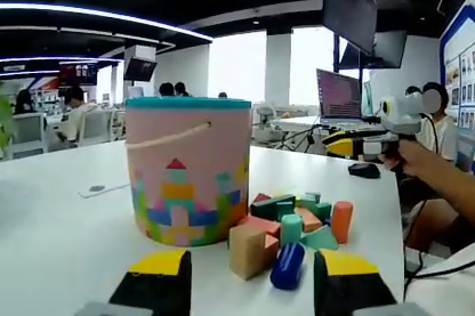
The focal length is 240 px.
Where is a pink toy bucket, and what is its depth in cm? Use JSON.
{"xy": [188, 144], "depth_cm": 28.5}
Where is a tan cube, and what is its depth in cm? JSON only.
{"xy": [247, 241], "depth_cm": 24.1}
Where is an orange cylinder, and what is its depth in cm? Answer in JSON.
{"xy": [340, 221], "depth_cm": 31.8}
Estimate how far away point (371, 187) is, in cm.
55.8
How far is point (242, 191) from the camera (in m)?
0.345
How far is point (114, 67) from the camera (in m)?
5.879
